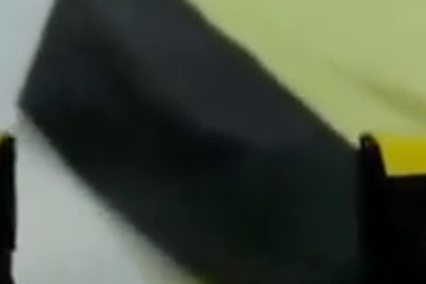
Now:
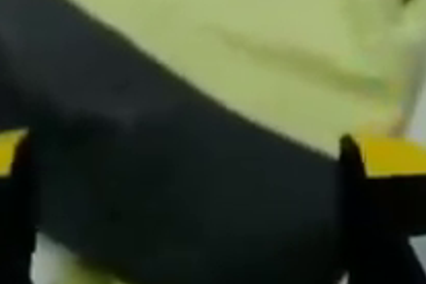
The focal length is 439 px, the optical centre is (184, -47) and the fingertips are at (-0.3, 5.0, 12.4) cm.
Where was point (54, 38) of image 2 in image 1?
[180, 48]
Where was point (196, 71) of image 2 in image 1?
[321, 101]
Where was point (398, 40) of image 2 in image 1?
out of view
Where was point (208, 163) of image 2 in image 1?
[332, 195]
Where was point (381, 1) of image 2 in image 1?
out of view
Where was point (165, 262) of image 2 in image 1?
out of view
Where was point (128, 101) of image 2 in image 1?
[259, 124]
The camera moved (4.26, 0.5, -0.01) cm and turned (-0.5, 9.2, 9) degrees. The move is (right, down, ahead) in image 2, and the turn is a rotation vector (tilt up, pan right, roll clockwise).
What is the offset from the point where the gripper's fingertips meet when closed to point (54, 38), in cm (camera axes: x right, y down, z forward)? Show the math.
Same point in image 1: (180, 48)
Lens distortion: too large to triangulate
Depth ≈ 23.2 cm
Right of the camera ≈ -7.2 cm
Down from the camera ≈ 4.7 cm
Offset = (right, down, depth) - fingertips = (-7.2, 4.7, 23.2) - (-0.3, 5.0, 12.4) = (-6.9, -0.3, 10.8) cm
Would the fingertips close on that exact spot? no
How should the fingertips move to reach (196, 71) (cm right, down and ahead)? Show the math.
Same point in image 1: (321, 101)
Lens distortion: too large to triangulate
Depth ≈ 22.7 cm
Right of the camera = (x - centre x) * depth / focal length = (196 - 184) * 22.7 / 439 = 0.6 cm
Down from the camera = (y - centre y) * depth / focal length = (71 - (-47)) * 22.7 / 439 = 6.1 cm
Offset = (right, down, depth) - fingertips = (0.6, 6.1, 22.7) - (-0.3, 5.0, 12.4) = (0.9, 1.1, 10.3) cm
Would the fingertips close on that exact spot? no
